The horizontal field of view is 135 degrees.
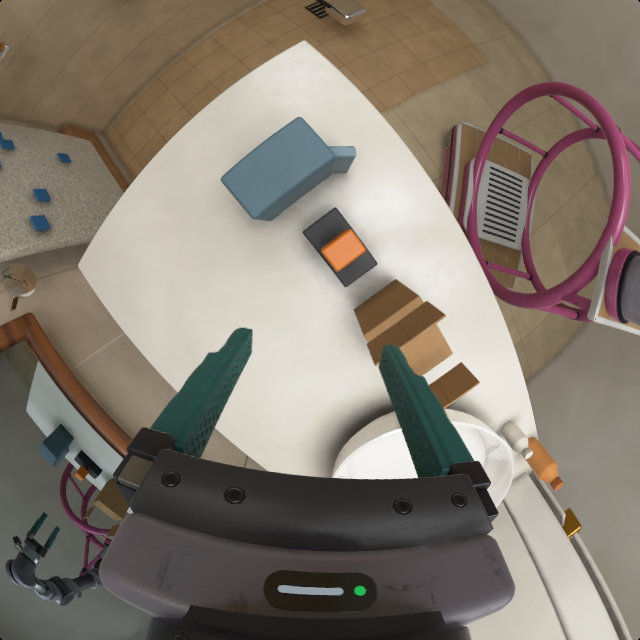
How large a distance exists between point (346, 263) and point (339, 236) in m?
0.041

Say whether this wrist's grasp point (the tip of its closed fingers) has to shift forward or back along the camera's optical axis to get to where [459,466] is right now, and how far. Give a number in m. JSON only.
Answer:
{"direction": "back", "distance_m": 0.097}

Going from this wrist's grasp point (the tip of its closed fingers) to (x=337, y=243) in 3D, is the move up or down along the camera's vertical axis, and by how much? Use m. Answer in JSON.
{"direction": "up", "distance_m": 0.127}

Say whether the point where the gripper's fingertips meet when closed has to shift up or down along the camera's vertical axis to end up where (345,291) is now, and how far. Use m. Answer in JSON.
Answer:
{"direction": "up", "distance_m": 0.071}

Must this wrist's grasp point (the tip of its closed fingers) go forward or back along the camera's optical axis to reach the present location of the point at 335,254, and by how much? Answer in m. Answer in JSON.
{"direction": "forward", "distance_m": 0.215}

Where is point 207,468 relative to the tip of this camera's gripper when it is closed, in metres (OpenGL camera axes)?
(-0.024, -0.016, 0.115)

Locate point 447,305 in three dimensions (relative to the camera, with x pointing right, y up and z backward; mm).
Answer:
(257, 29, -507)

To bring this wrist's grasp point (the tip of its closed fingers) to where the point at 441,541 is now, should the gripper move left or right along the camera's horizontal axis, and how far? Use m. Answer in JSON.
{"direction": "right", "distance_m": 0.027}

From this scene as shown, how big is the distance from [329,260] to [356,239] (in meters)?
0.050

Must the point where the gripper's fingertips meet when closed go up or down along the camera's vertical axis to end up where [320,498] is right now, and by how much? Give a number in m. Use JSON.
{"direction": "down", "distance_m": 0.021}

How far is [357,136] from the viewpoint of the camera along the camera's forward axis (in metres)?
0.403

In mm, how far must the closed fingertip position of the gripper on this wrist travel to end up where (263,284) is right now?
352

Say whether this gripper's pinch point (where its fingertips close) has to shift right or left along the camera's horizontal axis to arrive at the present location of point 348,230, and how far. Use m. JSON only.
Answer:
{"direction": "right", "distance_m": 0.042}

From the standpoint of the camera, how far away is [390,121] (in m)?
1.097

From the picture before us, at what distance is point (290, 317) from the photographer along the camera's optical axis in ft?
1.690

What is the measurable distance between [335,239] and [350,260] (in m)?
0.037

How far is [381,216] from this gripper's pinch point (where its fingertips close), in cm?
36.7

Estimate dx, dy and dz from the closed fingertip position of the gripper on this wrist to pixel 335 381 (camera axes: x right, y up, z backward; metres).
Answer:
(0.034, -0.111, -0.395)

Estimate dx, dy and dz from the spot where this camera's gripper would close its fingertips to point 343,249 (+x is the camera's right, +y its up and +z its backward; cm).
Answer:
(3.5, 11.9, -21.3)

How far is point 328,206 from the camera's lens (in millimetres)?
448
